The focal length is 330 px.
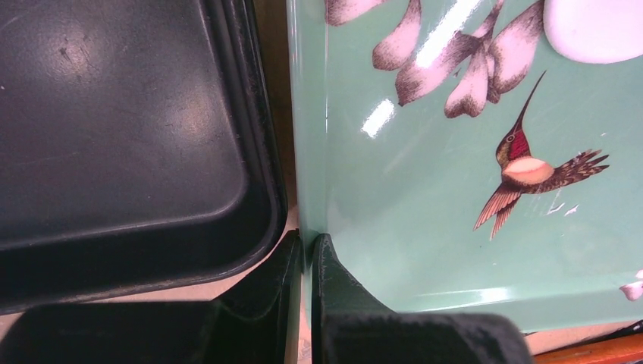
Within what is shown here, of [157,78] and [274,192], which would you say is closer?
[157,78]

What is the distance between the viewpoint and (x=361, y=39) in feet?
0.34

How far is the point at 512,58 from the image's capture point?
4.43 inches

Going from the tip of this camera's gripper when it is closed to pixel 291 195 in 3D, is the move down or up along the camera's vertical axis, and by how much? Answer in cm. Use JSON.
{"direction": "up", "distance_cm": 2.0}

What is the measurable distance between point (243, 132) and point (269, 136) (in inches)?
0.42

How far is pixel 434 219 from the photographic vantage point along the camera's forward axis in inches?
6.15

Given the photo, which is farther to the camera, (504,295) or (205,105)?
(504,295)

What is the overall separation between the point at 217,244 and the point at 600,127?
0.17m

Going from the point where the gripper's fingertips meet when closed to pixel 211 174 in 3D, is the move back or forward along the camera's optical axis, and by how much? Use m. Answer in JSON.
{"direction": "back", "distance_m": 0.020}

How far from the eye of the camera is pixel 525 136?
132 millimetres

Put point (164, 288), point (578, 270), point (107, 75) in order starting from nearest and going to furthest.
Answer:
1. point (107, 75)
2. point (164, 288)
3. point (578, 270)

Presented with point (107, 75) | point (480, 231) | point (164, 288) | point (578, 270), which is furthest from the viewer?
point (578, 270)

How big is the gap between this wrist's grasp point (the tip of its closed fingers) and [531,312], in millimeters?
172

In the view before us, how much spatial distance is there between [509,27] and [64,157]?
0.525 ft

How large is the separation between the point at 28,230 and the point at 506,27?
0.645 ft

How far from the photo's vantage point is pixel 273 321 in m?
0.06

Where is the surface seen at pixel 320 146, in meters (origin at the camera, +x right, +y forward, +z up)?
(-0.003, 0.125, 0.015)

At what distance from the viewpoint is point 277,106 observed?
0.375 ft

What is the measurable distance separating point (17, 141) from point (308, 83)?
101 millimetres

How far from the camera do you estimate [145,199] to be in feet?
0.43

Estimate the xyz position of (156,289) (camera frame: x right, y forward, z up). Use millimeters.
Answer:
(-68, 129, -42)

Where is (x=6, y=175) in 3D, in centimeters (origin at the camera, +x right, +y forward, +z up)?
(-11.6, 11.7, 0.3)

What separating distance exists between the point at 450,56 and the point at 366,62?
1.13 inches

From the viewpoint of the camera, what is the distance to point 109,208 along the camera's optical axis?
13.1cm

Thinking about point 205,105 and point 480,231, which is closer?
point 205,105

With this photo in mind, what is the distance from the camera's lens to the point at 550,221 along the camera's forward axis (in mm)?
166

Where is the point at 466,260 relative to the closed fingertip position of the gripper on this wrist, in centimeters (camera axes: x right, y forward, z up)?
(8.5, 3.0, -1.7)
